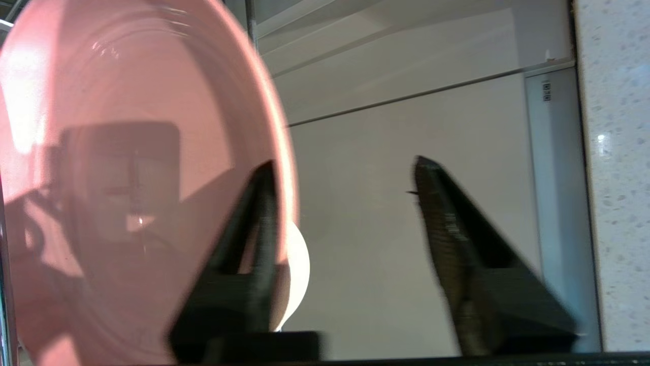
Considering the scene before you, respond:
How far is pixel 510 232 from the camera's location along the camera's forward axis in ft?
0.93

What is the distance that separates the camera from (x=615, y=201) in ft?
0.75

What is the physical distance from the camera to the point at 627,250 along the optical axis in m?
0.23

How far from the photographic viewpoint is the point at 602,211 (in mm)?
233

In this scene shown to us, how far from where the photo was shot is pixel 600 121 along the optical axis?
0.23 metres

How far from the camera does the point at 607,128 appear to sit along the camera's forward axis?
0.757 ft

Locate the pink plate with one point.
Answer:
(127, 153)

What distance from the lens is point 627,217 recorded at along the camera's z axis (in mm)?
225

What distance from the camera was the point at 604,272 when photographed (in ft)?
0.77
